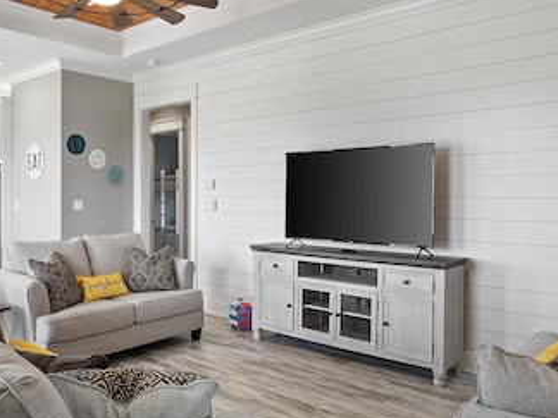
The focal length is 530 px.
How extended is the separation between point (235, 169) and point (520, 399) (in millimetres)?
4232

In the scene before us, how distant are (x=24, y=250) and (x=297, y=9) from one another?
2.93 metres

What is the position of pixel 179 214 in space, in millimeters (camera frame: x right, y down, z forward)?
(-1213, 58, 6365)

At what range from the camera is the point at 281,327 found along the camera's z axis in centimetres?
457

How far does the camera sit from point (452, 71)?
402 cm

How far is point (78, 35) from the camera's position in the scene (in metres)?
5.14

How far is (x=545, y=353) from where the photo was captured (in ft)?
7.77

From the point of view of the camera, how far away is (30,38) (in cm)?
482

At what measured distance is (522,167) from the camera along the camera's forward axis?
3.73 metres

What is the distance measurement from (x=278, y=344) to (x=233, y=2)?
2.98m

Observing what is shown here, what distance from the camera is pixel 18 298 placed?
12.4ft

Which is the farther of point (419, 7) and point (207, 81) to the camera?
point (207, 81)

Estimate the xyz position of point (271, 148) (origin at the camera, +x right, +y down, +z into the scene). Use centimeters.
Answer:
(-9, -58, 512)

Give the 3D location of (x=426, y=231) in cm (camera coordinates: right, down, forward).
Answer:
(106, 16, 394)

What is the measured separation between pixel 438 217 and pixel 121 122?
157 inches

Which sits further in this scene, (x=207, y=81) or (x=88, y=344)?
(x=207, y=81)

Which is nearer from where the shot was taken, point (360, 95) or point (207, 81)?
point (360, 95)

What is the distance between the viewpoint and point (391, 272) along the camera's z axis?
154 inches

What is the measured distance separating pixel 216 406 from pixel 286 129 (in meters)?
2.65

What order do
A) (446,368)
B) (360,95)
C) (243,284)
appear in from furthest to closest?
(243,284) > (360,95) > (446,368)

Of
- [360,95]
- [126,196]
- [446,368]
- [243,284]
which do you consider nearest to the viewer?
[446,368]

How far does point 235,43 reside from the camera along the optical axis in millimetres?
5179

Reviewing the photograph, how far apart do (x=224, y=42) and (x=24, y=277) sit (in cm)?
282
